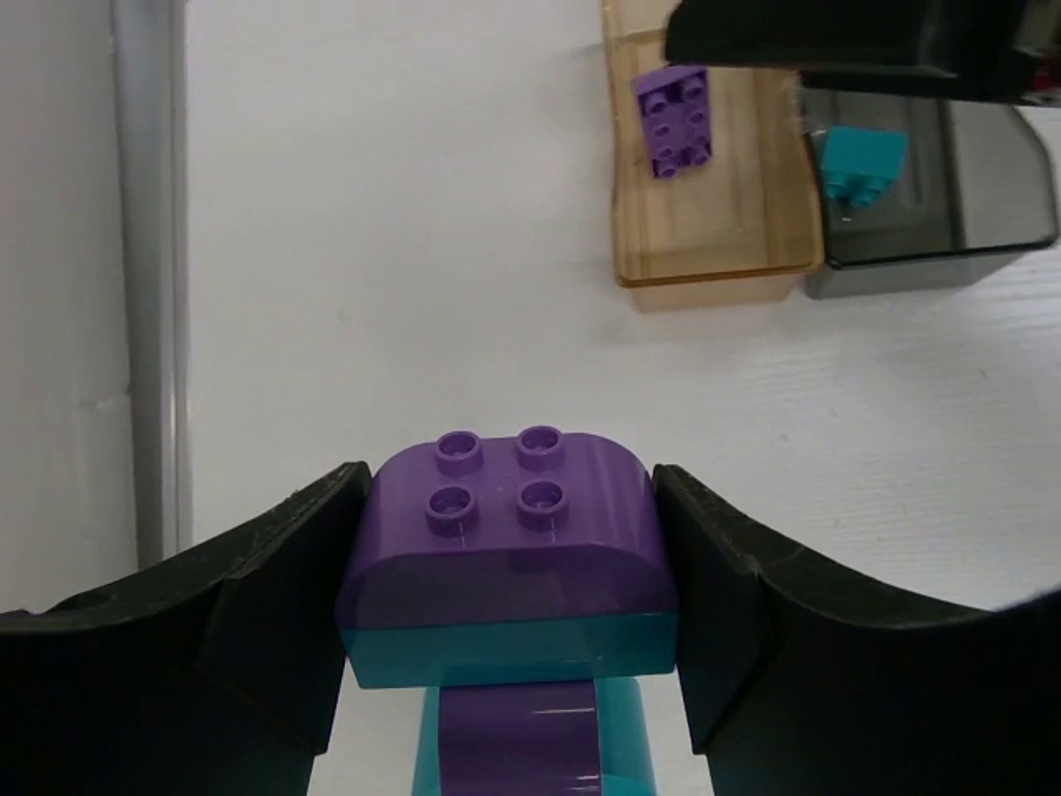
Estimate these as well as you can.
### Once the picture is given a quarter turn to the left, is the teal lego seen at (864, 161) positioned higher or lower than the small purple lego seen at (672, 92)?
higher

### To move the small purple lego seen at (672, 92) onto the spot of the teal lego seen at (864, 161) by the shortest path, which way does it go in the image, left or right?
right

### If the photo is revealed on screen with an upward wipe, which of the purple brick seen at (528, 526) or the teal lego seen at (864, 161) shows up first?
the purple brick

